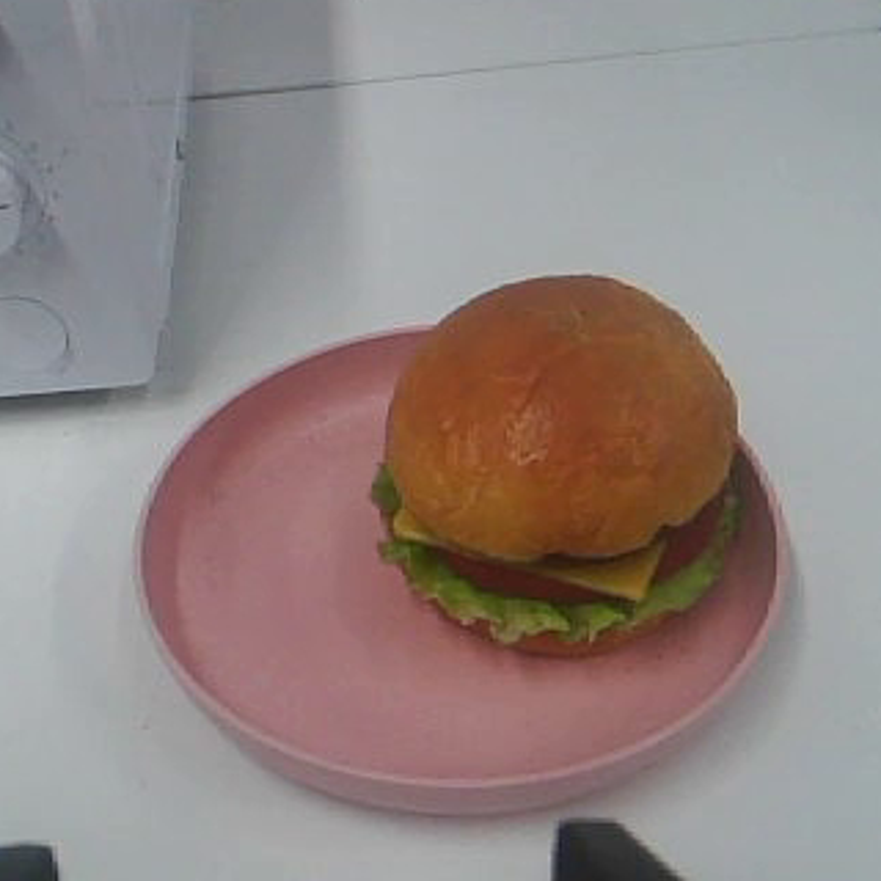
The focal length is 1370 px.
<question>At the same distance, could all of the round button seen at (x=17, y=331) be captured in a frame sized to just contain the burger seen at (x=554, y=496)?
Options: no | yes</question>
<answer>yes</answer>
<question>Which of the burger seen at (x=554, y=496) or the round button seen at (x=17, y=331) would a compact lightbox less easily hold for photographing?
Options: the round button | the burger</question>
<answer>the burger</answer>
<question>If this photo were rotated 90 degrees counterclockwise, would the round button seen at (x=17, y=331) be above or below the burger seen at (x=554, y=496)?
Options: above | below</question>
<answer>below</answer>
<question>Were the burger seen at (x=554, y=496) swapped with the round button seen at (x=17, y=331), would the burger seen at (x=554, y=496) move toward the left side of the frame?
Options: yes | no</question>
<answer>yes</answer>
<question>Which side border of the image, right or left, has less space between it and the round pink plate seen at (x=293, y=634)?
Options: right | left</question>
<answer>left</answer>
